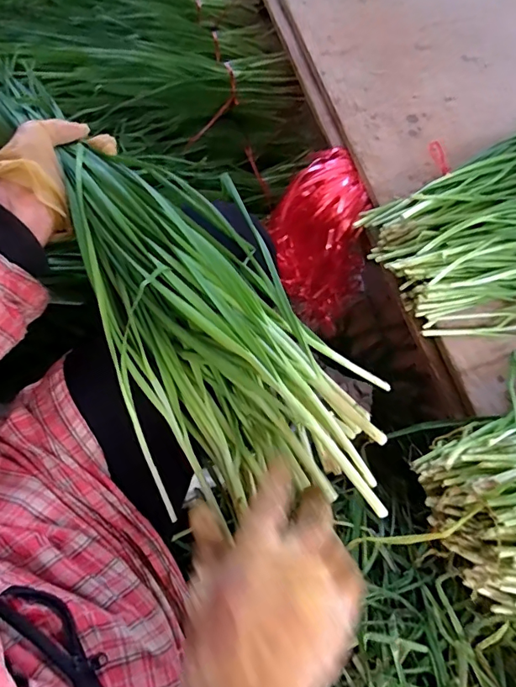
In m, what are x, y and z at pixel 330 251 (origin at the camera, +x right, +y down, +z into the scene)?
(0.080, -0.102, 0.528)

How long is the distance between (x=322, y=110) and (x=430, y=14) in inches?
8.62

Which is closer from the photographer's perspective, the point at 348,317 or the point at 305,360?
the point at 305,360

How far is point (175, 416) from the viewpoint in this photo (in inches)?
13.30

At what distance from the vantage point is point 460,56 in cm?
59.5

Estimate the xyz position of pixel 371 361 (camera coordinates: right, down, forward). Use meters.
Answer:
(0.200, 0.032, 0.837)

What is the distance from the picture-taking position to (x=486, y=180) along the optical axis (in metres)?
0.471

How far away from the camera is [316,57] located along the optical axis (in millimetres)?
572

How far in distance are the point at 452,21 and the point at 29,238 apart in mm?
608

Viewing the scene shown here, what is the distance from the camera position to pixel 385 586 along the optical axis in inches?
18.63

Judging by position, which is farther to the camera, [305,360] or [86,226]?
[86,226]

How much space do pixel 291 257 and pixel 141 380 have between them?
0.944 ft

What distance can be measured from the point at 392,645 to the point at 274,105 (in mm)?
755

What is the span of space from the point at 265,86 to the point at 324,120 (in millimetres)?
262

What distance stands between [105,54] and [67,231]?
0.484 meters

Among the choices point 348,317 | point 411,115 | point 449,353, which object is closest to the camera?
point 449,353

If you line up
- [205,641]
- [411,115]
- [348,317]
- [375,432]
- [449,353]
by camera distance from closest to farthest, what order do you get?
[205,641]
[375,432]
[449,353]
[411,115]
[348,317]

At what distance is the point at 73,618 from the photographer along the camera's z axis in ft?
0.962

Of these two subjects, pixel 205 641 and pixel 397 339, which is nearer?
pixel 205 641

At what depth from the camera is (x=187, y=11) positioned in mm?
825

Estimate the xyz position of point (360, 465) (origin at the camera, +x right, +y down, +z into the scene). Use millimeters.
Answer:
(62, 74, 289)

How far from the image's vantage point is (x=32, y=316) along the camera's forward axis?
0.381 metres

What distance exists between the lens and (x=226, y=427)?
13.31 inches
